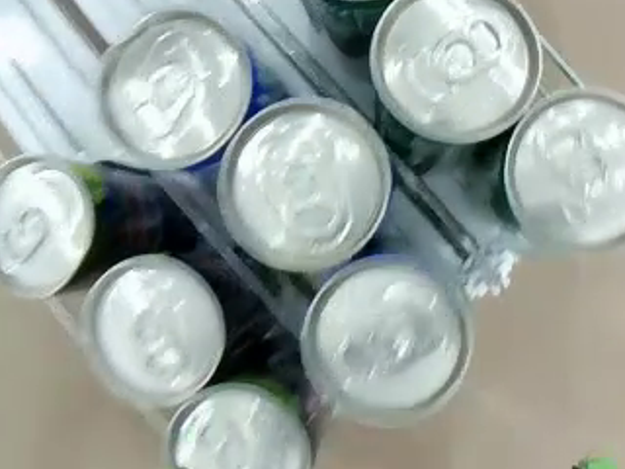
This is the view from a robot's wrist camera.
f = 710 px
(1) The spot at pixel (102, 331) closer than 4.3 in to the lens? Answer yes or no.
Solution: No
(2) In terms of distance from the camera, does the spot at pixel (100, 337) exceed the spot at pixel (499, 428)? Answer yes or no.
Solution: No
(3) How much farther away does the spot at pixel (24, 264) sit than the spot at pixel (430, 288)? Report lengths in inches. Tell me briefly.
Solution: About 1.4 in further away.
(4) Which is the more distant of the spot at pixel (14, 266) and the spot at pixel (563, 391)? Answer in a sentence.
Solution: It's the spot at pixel (563, 391).
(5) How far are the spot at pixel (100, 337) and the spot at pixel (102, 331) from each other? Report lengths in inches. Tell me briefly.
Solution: Estimated: 0.1 in.
